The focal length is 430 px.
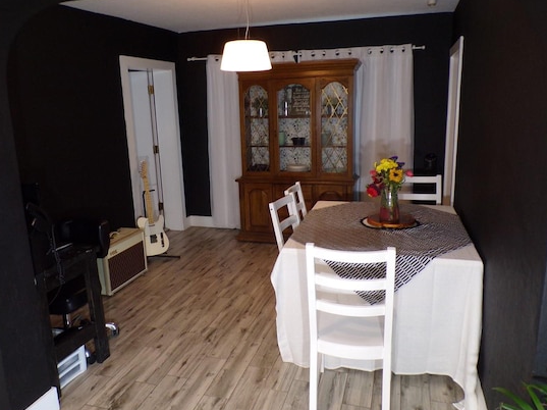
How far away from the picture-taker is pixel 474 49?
9.40 ft

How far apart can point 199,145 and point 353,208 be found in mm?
2676

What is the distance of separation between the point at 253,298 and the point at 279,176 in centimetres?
163

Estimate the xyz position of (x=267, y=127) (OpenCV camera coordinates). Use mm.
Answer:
(-70, -874, 4899)

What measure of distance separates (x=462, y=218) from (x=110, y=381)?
2574mm

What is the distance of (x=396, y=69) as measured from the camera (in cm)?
447

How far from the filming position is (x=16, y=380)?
2.10 metres

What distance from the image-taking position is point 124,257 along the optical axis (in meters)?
3.84

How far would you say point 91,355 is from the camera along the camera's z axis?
2769 mm

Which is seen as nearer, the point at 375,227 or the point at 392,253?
the point at 392,253

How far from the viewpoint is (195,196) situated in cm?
562

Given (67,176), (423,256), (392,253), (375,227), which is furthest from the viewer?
(67,176)

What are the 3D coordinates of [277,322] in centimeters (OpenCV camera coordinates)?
(2, 70, 261)

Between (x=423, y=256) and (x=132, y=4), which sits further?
(x=132, y=4)

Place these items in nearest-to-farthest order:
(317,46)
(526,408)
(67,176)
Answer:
(526,408)
(67,176)
(317,46)

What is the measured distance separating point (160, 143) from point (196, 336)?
295cm

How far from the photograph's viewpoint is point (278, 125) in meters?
4.78

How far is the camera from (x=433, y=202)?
4598 millimetres

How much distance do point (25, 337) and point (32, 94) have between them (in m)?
1.92

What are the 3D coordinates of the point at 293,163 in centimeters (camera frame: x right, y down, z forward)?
(23, -47, 487)

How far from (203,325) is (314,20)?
3.34 meters

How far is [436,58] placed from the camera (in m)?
4.42
